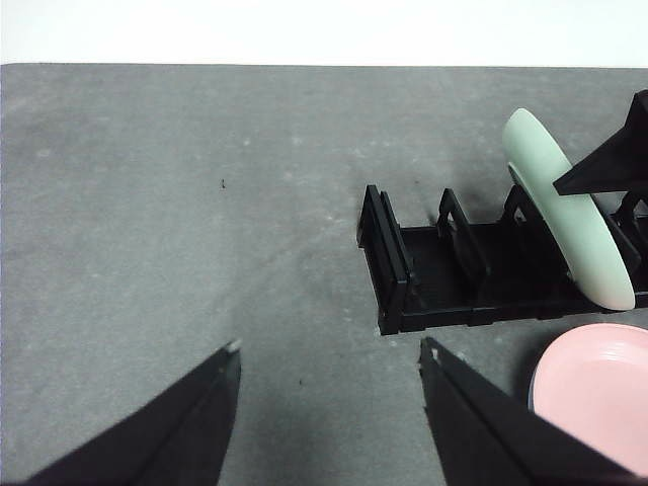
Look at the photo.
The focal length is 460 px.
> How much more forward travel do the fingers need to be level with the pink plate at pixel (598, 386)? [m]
The pink plate at pixel (598, 386) is 0.227 m ahead.
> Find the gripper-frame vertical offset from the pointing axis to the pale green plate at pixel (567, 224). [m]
The up/down offset of the pale green plate at pixel (567, 224) from the tool axis, in gripper coordinates, is 0.036 m down.
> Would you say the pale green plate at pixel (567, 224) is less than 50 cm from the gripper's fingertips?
Yep
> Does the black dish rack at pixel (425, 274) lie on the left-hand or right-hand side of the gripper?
That's right.
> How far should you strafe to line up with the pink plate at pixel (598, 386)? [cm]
Just about 23.0 cm to the right.
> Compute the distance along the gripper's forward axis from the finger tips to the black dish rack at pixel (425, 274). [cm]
Estimated 31.4 cm.
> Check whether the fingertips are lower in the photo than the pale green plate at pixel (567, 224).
Yep.
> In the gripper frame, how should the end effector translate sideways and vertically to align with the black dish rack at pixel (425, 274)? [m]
Aligning the claw with the black dish rack at pixel (425, 274) in the gripper's own frame takes 0.093 m to the right and 0.119 m down.
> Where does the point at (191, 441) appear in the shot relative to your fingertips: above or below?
The point at (191, 441) appears below the fingertips in the shot.
